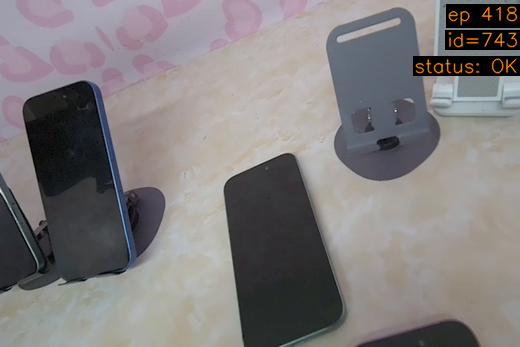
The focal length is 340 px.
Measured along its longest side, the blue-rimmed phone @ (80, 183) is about 15 centimeters.
